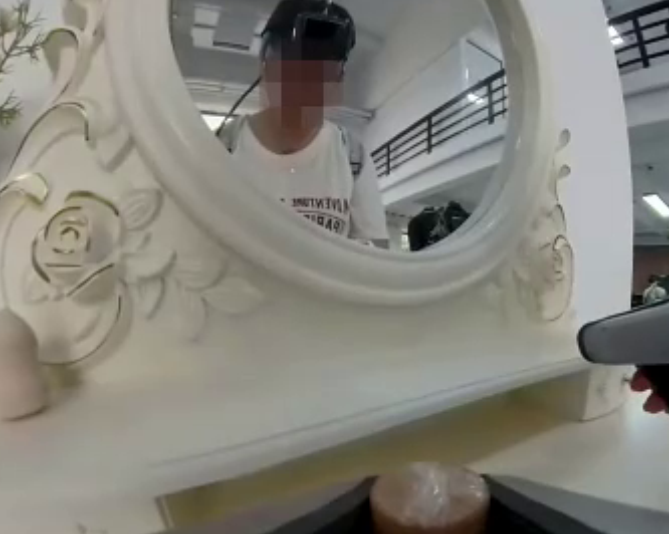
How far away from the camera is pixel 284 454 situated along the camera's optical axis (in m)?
0.13

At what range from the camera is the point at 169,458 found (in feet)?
0.40

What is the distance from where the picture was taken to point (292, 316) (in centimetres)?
25.1

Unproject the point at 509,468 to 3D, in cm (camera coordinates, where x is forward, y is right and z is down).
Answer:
(19.2, 14.4, 17.3)

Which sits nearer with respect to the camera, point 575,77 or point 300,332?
point 300,332

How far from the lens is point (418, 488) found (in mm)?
68

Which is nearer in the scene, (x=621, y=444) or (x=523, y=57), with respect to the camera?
(x=621, y=444)

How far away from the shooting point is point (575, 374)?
0.831 ft

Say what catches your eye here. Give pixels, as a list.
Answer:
- pink egg-shaped sponge (11, 368)
- oval mirror (346, 41)

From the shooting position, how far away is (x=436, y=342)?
0.978 feet

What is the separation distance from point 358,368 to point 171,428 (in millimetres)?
154

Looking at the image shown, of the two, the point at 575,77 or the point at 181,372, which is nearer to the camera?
the point at 181,372

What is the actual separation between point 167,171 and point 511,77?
492 millimetres

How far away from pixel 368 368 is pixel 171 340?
15.8 centimetres

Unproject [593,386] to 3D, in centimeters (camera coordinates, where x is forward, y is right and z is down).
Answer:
(23.9, 28.7, 12.6)

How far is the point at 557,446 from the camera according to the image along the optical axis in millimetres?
207

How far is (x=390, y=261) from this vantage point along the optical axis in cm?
27.3

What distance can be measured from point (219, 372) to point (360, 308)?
12.8cm
